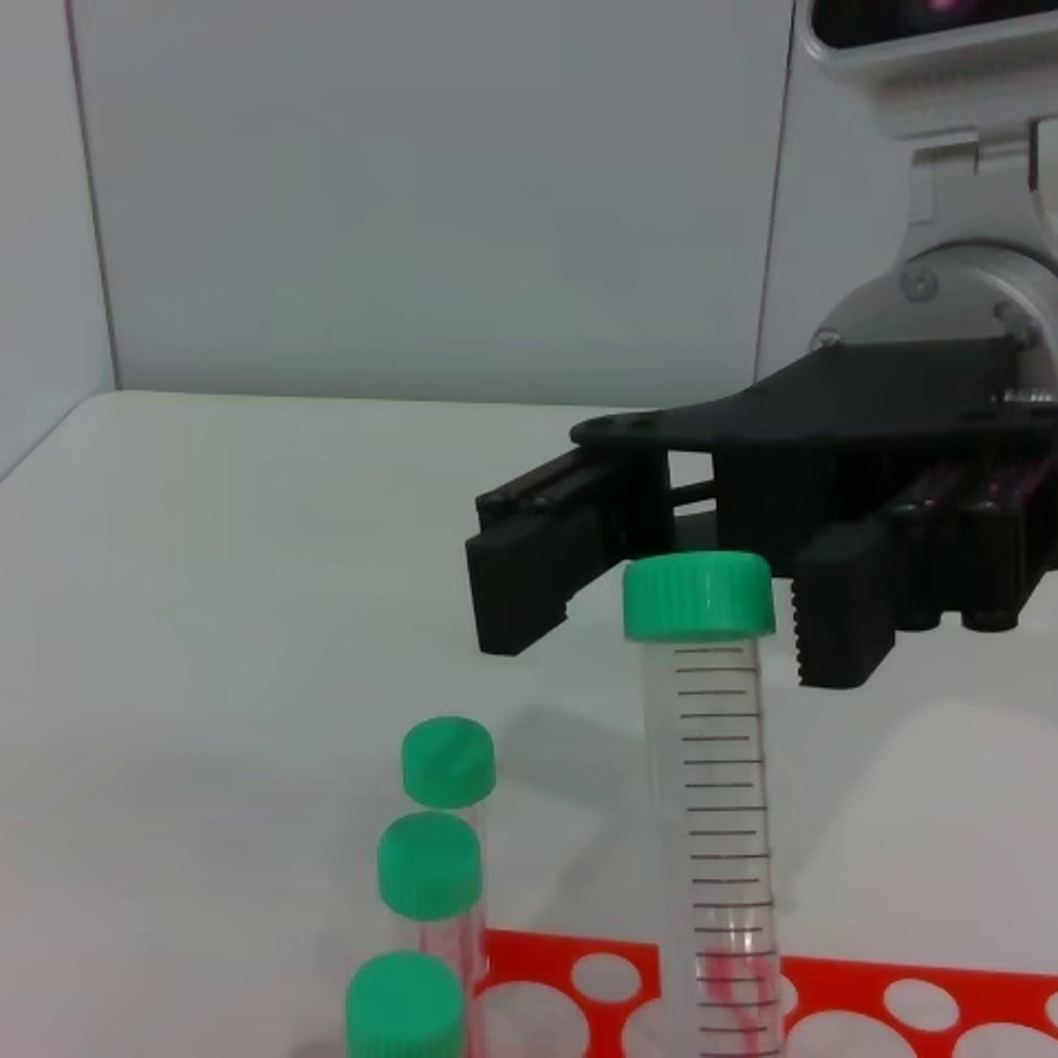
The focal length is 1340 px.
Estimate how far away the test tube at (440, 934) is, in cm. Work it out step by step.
Physical size ≈ 1.7 cm
Opposite edges: (395, 936), (476, 933)
Size in the image = √((476 - 395)² + (936 - 933)²) = 81 px
Depth = focal length · physical size / size in the image = 1340 · 1.7 / 81 = 28.1 cm
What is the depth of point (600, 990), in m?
0.31
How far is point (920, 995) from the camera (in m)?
0.31
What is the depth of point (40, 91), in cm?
68.6
